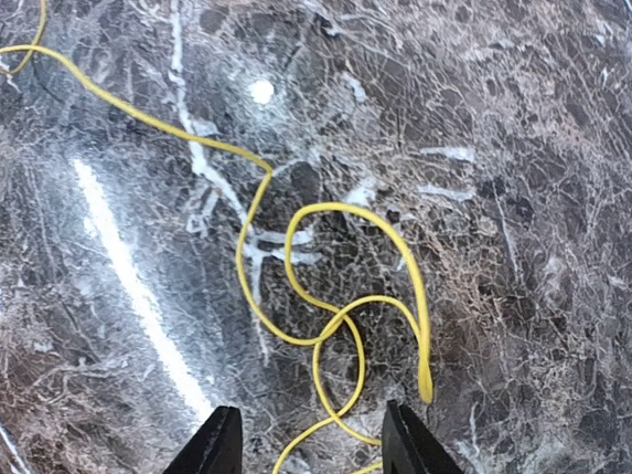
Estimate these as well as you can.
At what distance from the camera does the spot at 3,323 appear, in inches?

The camera is 6.5 inches from the spot at 3,323.

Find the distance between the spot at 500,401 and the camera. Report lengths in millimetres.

137 millimetres from the camera.

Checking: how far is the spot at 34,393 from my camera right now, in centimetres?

About 16.1 centimetres.

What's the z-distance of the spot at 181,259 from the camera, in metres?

Estimated at 0.155 metres.

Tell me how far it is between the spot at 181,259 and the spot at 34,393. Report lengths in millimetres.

I get 130 millimetres.

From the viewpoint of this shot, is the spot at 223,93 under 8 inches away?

Yes.

